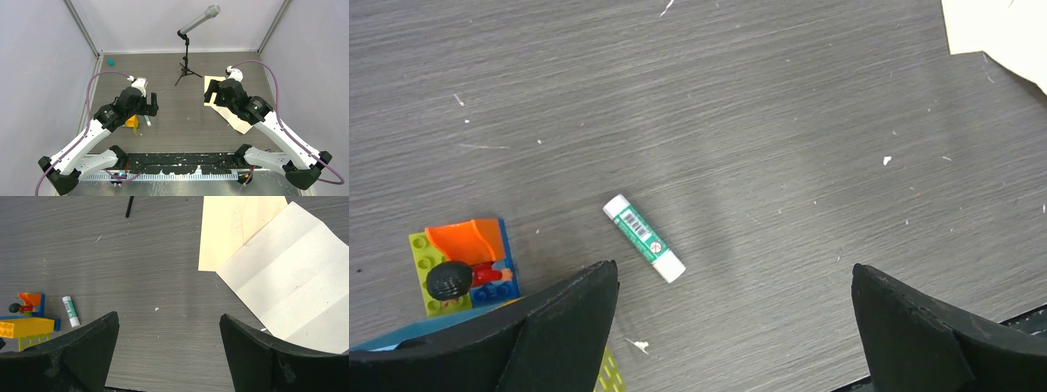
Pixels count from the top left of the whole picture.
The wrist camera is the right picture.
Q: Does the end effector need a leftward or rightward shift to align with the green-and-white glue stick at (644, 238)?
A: Left
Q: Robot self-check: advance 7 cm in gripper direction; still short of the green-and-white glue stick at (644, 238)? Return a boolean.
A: True
